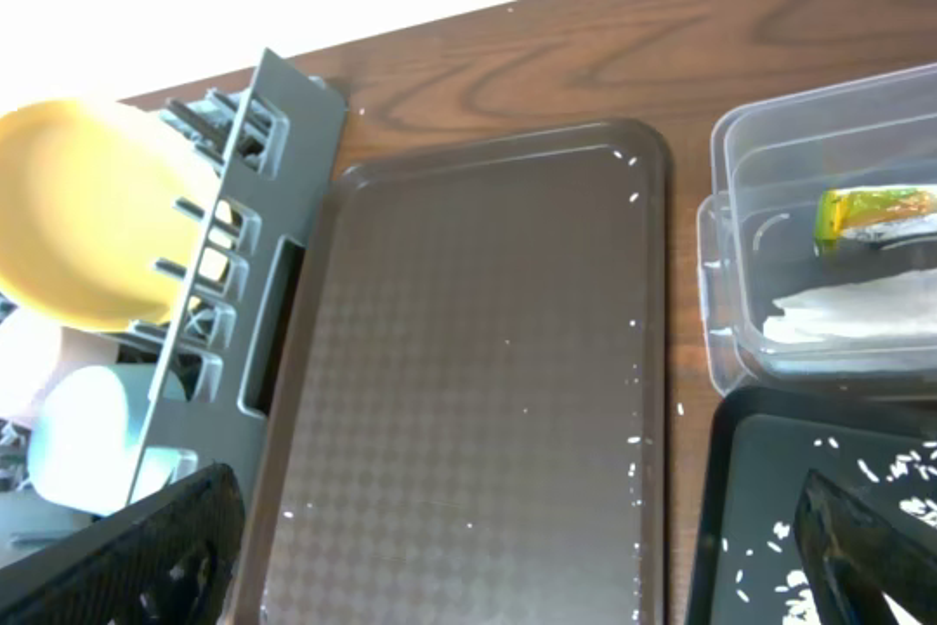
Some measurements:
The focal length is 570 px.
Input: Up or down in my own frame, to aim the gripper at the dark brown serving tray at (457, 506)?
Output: down
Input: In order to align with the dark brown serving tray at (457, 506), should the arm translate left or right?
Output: left
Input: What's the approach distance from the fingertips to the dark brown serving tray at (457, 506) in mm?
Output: 215 millimeters
